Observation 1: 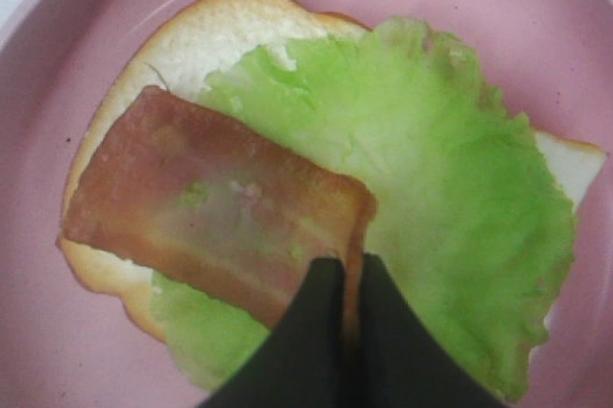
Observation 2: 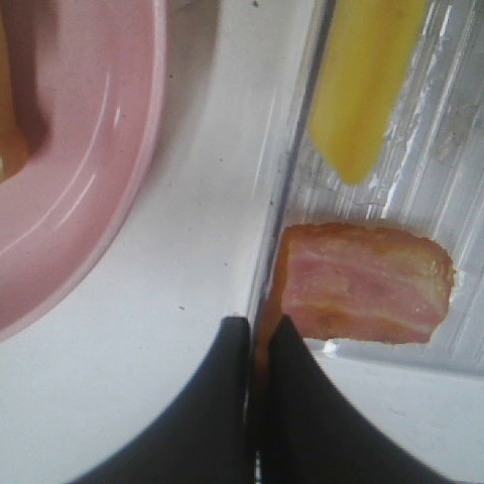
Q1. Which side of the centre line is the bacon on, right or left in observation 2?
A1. Right

